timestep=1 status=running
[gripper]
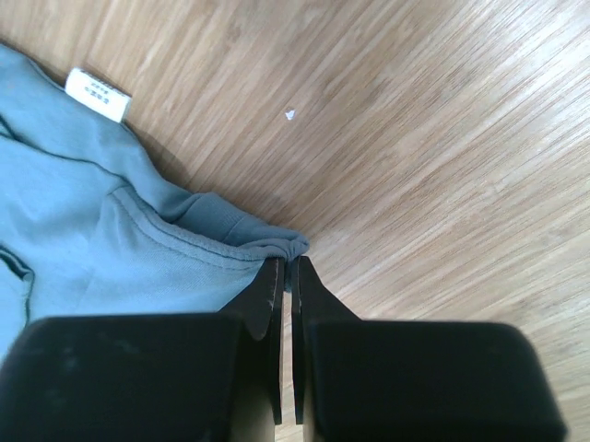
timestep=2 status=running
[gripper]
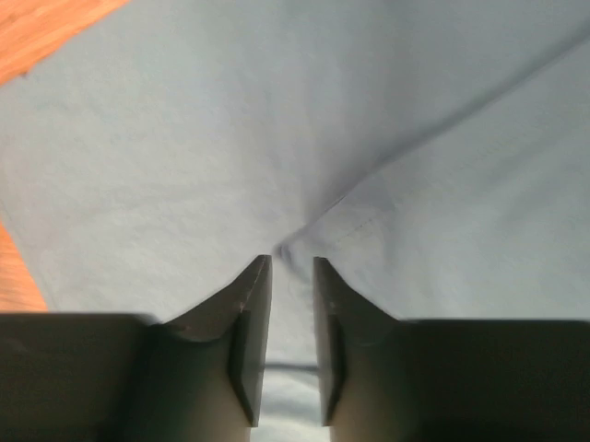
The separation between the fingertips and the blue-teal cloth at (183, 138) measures 5.2 inches.
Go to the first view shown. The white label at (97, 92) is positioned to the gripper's left.
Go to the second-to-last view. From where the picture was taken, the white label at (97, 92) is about 6.0 inches away.
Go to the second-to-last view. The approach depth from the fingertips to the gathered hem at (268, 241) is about 0.4 inches.
